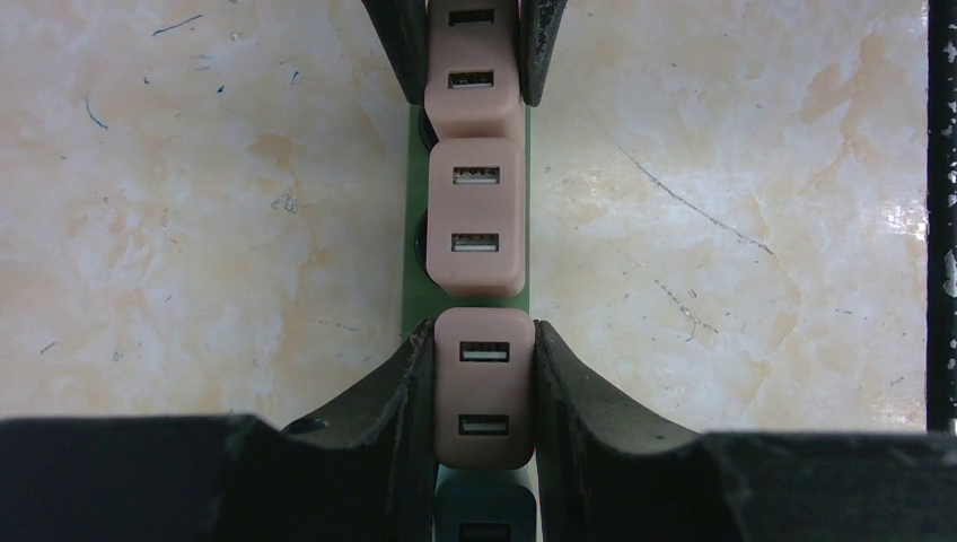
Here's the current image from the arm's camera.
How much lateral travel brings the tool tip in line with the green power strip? 2.0 cm to the left
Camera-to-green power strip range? Around 16.8 cm
